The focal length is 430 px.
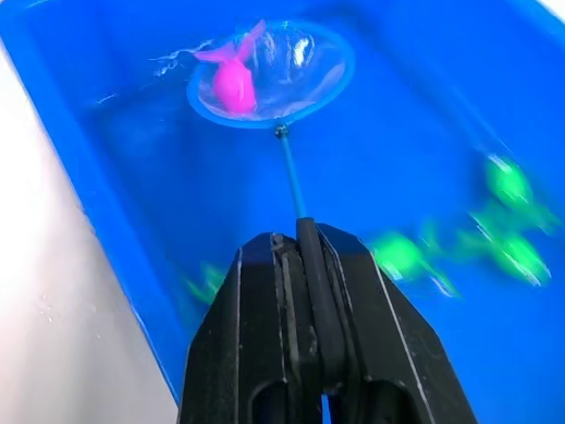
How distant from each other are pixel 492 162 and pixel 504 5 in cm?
6.8

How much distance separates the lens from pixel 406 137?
21.0cm

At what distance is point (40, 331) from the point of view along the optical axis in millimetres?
178

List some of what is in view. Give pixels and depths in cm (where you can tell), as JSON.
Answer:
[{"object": "net", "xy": [272, 76]}, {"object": "pink fish", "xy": [234, 79], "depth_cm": 17.6}]

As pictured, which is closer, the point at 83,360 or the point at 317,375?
the point at 317,375

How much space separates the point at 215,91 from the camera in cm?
17.5

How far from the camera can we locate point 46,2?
16.1cm

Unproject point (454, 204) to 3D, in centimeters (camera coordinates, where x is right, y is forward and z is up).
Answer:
(7.7, 19.3, 0.3)

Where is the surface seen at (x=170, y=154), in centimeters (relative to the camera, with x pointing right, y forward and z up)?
(-5.3, 20.1, 2.7)

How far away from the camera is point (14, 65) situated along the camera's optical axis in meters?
0.149

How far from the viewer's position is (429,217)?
0.191 m

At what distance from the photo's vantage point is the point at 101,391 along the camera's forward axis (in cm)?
16.9

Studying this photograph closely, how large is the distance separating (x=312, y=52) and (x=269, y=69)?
0.021 metres

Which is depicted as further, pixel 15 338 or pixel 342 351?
pixel 15 338

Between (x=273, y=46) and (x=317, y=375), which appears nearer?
(x=317, y=375)

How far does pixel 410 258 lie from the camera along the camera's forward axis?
0.182 meters

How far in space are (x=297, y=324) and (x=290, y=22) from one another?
0.174m
